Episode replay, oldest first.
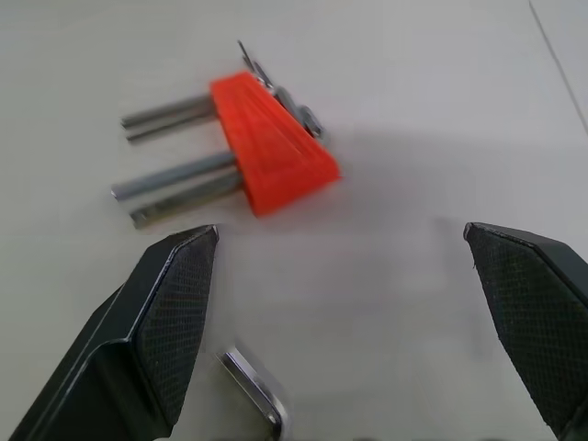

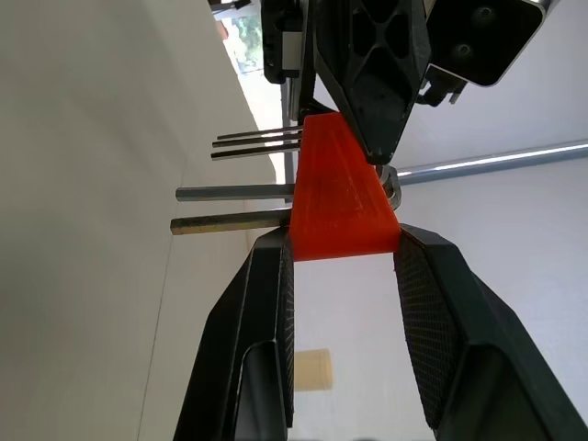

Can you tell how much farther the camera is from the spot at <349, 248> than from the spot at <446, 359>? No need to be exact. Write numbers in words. three centimetres
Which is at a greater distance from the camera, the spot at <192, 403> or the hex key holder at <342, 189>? the hex key holder at <342, 189>
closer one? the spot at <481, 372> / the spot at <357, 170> the spot at <481, 372>
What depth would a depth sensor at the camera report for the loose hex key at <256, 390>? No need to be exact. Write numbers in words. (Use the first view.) nine centimetres
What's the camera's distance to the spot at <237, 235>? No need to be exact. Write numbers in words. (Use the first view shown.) eleven centimetres
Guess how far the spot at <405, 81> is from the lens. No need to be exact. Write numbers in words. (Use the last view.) eight centimetres
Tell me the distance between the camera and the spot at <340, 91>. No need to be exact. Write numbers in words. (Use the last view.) nine centimetres
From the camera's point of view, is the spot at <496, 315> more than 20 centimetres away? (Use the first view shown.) no
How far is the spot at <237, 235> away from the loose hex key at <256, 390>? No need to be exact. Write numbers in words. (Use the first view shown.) four centimetres
